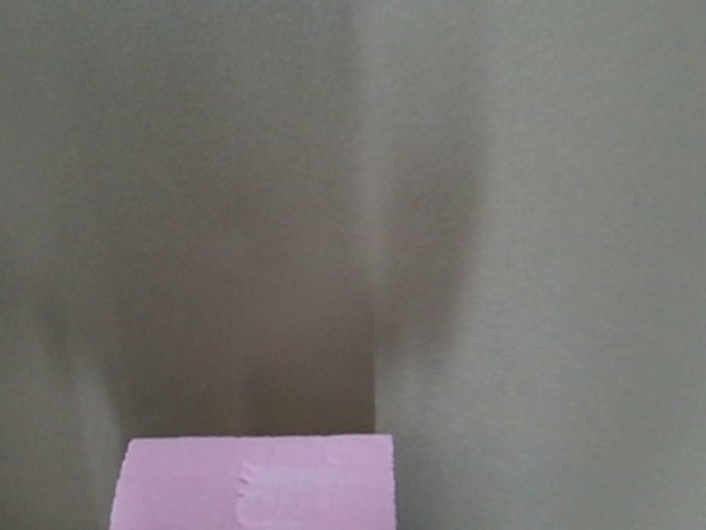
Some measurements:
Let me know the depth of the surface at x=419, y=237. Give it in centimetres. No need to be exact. 19 cm.
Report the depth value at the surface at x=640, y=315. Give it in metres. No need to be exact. 0.19 m.
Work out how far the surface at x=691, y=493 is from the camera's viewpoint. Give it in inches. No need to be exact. 8 in.
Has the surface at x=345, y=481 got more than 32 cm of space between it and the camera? No.
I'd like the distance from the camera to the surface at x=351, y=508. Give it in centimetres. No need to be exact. 14 cm.
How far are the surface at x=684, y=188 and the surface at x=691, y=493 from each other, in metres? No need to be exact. 0.09 m.
